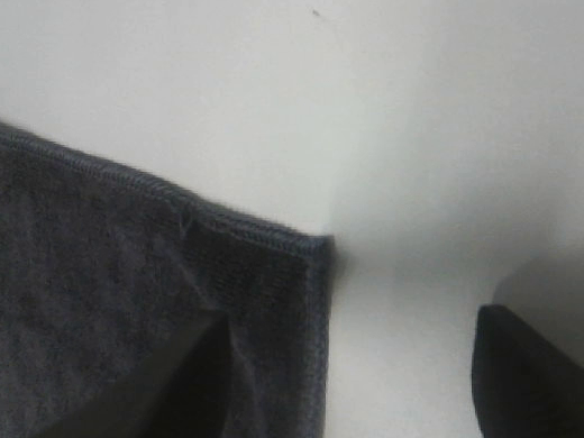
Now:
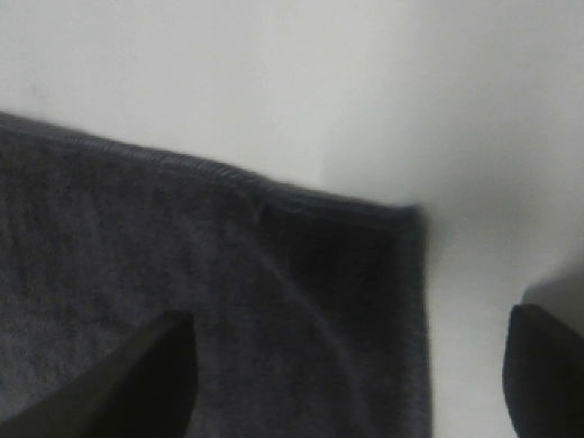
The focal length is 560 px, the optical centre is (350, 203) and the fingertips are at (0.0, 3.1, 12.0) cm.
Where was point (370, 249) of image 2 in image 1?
[285, 272]
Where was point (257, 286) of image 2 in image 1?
[178, 300]
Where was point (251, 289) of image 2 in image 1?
[171, 301]
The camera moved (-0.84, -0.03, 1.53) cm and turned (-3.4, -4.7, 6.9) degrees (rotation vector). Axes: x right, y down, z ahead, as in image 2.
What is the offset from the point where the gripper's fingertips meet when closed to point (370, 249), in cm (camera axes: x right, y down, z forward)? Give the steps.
In image 1: (285, 272)
Lens distortion: small
Without the rotation = (285, 272) rotated by (3.4, 4.7, -6.9) degrees = (338, 243)
Shift in x = 338 - 370 = -32 px
Pixels from centre = 338 - 350 = -12 px
Depth = (focal length × move right - pixels from centre × move ahead) / shift = (560 × (-0.84) - (-12) × 1.53) / (-32) = (-470.4 - (-18.36)) / (-32) = -452.04 / (-32) = 14.1 cm
Right of the camera = (x - centre x) × depth / focal length = (370 - 350) × 14.1 / 560 = 0.5 cm
Down from the camera = (y - centre y) × depth / focal length = (249 - 203) × 14.1 / 560 = 1.2 cm
Offset = (right, down, depth) - fingertips = (0.5, 1.2, 14.1) - (0.0, 3.1, 12.0) = (0.5, -1.9, 2.1) cm
If I closed now, would that point be between the fingertips? no
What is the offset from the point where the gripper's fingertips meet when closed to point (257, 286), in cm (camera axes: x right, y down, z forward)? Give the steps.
In image 1: (178, 300)
Lens distortion: small
Without the rotation = (178, 300) rotated by (3.4, 4.7, -6.9) degrees = (239, 281)
Shift in x = 239 - 257 = -18 px
Pixels from centre = 239 - 350 = -111 px
Depth = (focal length × move right - pixels from centre × move ahead) / shift = (560 × (-0.84) - (-111) × 1.53) / (-18) = (-470.4 - (-169.83)) / (-18) = -300.57 / (-18) = 16.7 cm
Right of the camera = (x - centre x) × depth / focal length = (257 - 350) × 16.7 / 560 = -2.8 cm
Down from the camera = (y - centre y) × depth / focal length = (286 - 203) × 16.7 / 560 = 2.5 cm
Offset = (right, down, depth) - fingertips = (-2.8, 2.5, 16.7) - (0.0, 3.1, 12.0) = (-2.8, -0.6, 4.7) cm
If I closed now, would that point be between the fingertips? no
